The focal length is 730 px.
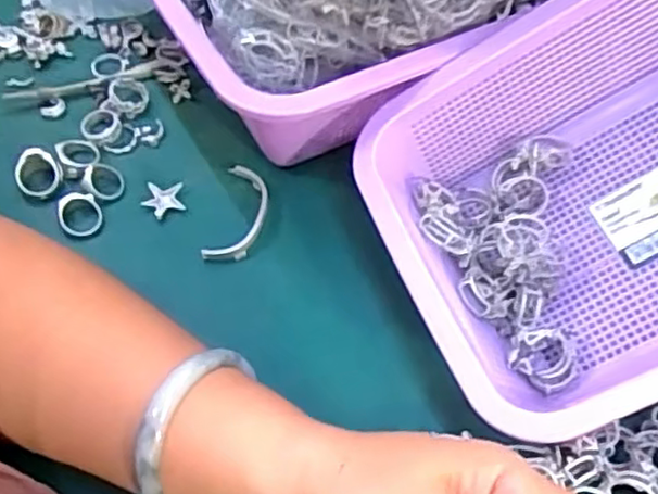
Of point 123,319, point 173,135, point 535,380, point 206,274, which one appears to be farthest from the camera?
point 173,135

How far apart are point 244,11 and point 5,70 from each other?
16.7 cm

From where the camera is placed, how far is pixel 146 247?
408 mm

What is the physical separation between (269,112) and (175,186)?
0.302 feet

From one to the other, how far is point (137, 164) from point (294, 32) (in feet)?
0.393

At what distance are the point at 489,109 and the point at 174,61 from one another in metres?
0.199

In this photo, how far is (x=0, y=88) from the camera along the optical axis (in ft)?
1.501

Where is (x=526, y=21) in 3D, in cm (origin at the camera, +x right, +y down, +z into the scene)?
(9.6, -10.8, 37.7)

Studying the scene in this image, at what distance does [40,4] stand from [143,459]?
35.5 centimetres

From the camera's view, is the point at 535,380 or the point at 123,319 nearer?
the point at 123,319

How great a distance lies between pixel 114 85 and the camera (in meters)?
0.460

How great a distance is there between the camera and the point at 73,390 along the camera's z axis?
0.281 metres

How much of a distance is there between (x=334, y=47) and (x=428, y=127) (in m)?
0.064

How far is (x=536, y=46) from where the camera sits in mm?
385

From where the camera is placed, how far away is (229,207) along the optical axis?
16.77 inches

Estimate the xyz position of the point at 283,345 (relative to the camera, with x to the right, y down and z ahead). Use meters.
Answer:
(-0.025, 0.054, 0.395)

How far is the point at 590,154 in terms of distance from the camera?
41.2 centimetres

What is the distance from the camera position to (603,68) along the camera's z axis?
0.406m

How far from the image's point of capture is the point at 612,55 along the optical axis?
1.321 feet

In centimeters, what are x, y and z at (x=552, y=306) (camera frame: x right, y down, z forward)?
(11.4, 3.2, 37.9)

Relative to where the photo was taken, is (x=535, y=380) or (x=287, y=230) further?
(x=287, y=230)

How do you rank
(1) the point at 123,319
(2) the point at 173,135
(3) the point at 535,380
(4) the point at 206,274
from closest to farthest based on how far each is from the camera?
(1) the point at 123,319
(3) the point at 535,380
(4) the point at 206,274
(2) the point at 173,135
